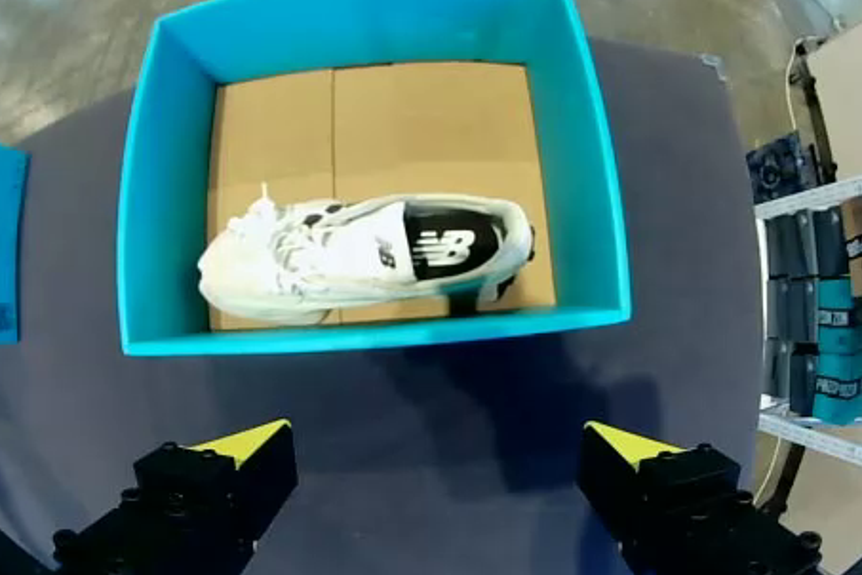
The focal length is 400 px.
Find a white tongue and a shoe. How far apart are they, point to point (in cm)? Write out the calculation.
White tongue: pixel (368, 248), depth ≈ 27.1 cm
Shoe: pixel (288, 263), depth ≈ 28.7 cm
Offset across the image ≈ 6.6 cm
Depth offset = 28.7 − 27.1 = 1.6 cm
Total distance = √(offset across the image² + depth offset²) = √(6.6² + 1.6²) = 6.8 cm
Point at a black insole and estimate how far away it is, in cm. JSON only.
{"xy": [453, 242], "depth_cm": 33.4}
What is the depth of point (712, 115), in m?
0.415
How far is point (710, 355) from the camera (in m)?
0.400
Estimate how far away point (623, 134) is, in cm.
40.4
